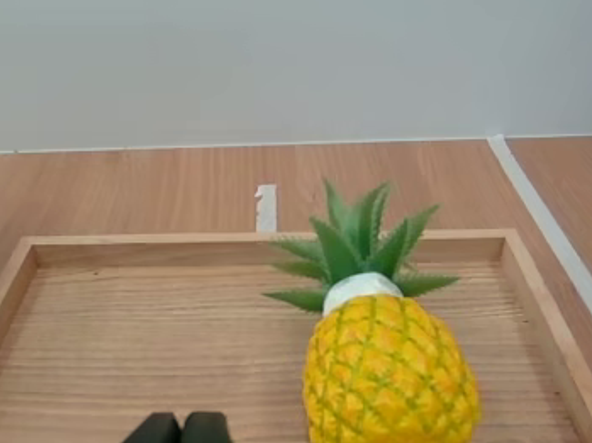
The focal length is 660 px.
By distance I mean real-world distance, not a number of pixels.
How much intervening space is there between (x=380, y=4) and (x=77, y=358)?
28.6cm

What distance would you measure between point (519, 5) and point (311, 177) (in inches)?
6.67

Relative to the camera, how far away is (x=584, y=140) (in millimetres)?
481

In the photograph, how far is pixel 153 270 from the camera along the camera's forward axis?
13.48 inches

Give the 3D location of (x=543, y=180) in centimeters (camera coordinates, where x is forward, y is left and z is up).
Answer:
(43.4, -15.9, 2.6)

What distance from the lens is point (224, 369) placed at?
0.927 feet

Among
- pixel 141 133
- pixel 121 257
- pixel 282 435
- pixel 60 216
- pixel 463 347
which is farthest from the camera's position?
pixel 141 133

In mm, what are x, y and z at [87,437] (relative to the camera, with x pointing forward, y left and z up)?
(251, 83, -85)

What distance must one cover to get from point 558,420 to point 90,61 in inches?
14.01

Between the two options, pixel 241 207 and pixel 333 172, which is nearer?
pixel 241 207

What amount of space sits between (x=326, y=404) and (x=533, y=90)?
331 mm

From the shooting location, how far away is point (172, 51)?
441mm

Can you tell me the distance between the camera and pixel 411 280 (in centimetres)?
26.7

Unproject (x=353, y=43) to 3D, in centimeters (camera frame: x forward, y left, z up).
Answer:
(44.2, -3.7, 11.6)

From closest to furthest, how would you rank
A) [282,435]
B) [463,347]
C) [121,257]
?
[282,435] → [463,347] → [121,257]

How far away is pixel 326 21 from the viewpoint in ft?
1.42

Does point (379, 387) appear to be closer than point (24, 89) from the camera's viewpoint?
Yes

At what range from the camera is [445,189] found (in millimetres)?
428

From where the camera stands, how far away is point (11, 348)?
0.29 m

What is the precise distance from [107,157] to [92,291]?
169mm

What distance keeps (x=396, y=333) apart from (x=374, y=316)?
0.01 metres

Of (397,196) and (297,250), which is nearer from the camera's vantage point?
(297,250)

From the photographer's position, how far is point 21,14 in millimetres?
422
